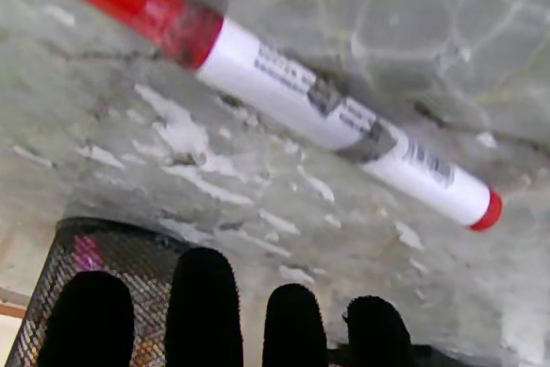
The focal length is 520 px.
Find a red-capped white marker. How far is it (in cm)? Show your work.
Position in the image: (202, 40)
Edges: (259, 110), (290, 59)
Size in pixels = sqrt((290 - 259)^2 + (110 - 59)^2) = 60 px
True size ≈ 1.3 cm
Depth = focal length * true size / size in pixels = 520 * 1.3 / 60 = 11.3 cm
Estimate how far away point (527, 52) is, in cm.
10.9
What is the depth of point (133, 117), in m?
0.159
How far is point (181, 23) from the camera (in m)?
0.105
